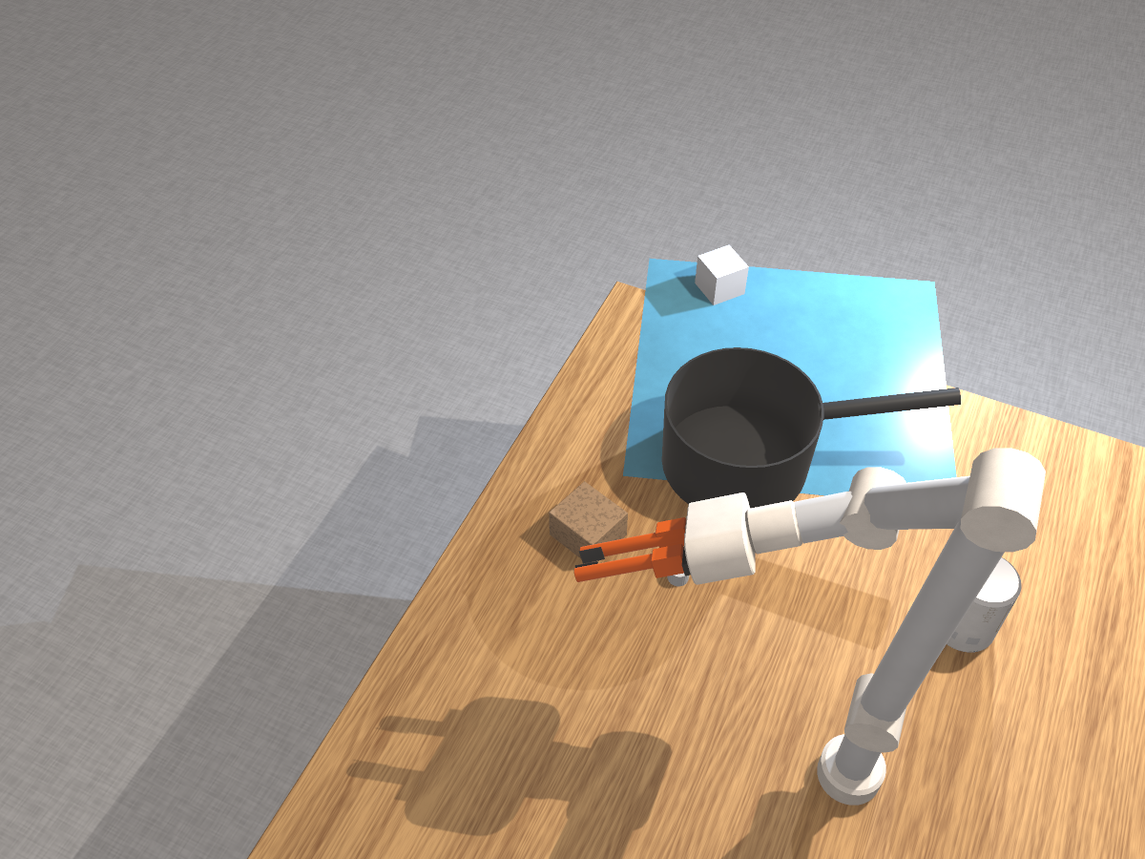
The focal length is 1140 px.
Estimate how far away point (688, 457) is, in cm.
140.7
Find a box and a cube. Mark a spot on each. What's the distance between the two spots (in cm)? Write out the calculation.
Box: at (587, 519), depth ~ 140.1 cm
Cube: at (721, 275), depth ~ 167.2 cm
Difference across the image ~ 39.3 cm
Depth difference = 167.2 - 140.1 = 27.1 cm
Distance = sqrt(difference across the image**2 + depth difference**2) = sqrt(39.3**2 + 27.1**2) = 47.7 cm
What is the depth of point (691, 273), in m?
1.756
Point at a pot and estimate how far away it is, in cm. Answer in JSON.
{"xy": [755, 425], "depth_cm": 155.6}
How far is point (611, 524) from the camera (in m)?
1.396
